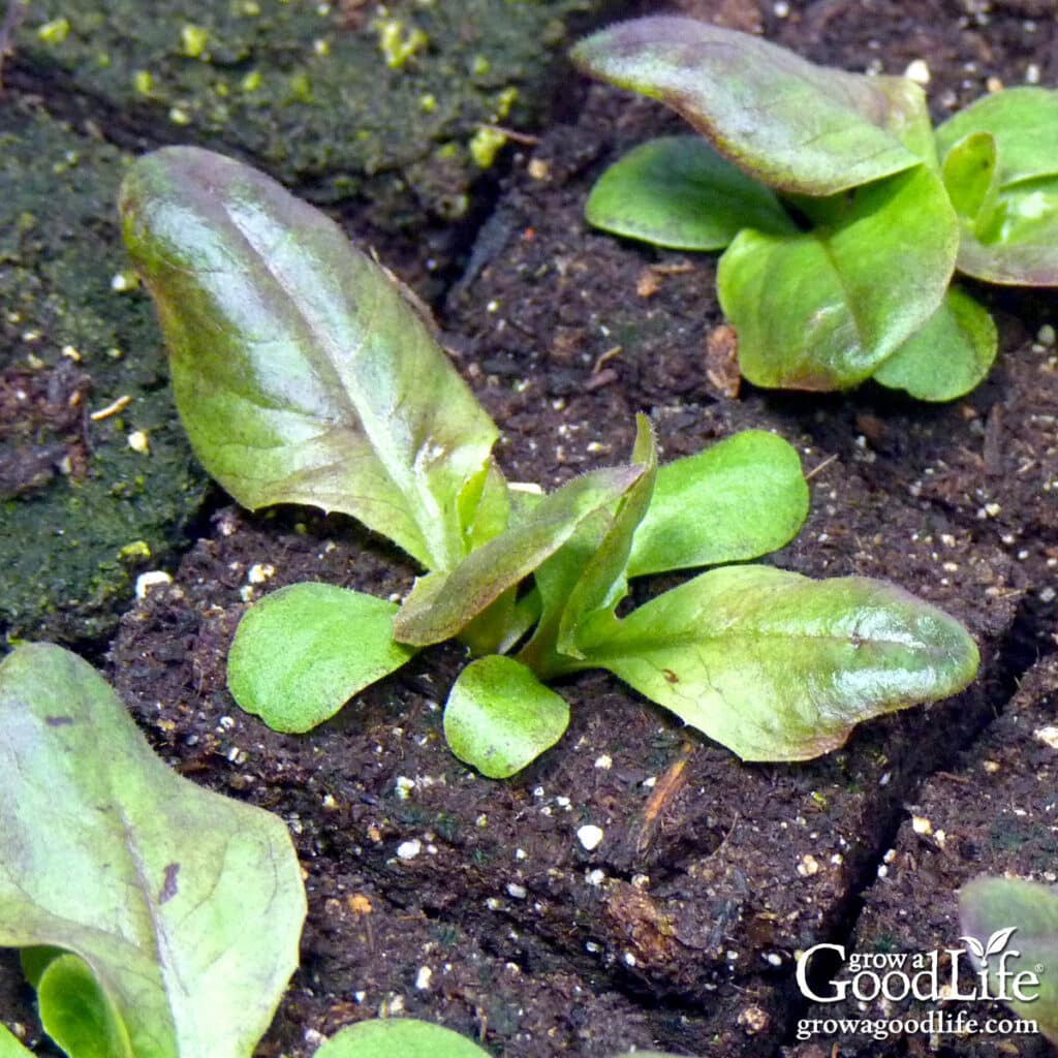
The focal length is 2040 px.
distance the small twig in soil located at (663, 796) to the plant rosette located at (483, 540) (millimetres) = 21
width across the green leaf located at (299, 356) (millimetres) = 17
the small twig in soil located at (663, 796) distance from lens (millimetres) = 126
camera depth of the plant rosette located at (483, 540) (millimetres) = 134
